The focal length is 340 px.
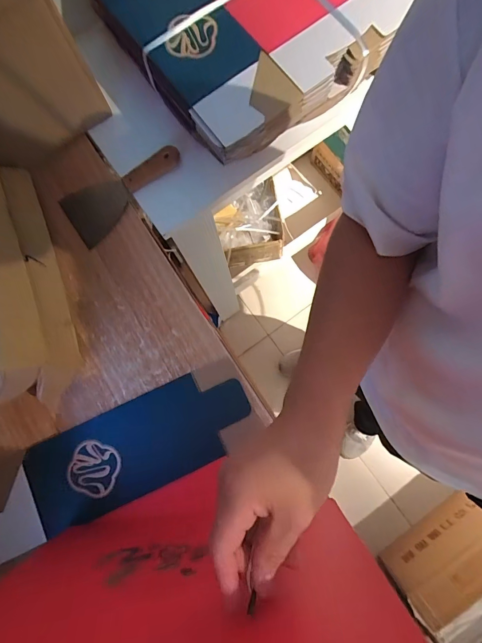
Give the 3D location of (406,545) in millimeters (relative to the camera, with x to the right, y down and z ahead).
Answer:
(519, 704, 1066)

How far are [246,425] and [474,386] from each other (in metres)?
0.27

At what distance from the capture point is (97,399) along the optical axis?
1.511ft

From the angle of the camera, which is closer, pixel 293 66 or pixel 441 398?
pixel 441 398

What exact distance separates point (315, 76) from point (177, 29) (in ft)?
0.65

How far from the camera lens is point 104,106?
20.33 inches

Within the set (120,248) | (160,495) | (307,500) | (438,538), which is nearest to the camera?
(307,500)

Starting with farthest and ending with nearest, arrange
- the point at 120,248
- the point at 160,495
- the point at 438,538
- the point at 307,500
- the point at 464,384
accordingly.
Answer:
the point at 438,538
the point at 120,248
the point at 160,495
the point at 464,384
the point at 307,500

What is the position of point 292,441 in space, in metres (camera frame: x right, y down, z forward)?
(0.035, 0.081, 0.231)

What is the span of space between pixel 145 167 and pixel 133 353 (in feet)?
0.89

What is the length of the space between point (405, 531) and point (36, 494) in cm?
117.1

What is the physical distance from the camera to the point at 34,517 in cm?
43.2

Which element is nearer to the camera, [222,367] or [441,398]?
[441,398]

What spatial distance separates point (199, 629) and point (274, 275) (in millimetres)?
1101

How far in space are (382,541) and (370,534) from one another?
4.3cm

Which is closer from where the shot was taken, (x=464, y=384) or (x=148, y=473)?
(x=464, y=384)

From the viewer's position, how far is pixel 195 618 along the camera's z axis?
9.06 inches

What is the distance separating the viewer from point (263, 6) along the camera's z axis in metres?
0.50

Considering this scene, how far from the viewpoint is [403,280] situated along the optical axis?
31.0 cm

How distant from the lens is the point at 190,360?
0.47m

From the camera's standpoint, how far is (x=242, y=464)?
0.736 ft

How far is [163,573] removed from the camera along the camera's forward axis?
0.29 m

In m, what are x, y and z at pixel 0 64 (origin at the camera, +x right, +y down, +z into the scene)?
(-0.279, -0.298, 0.394)
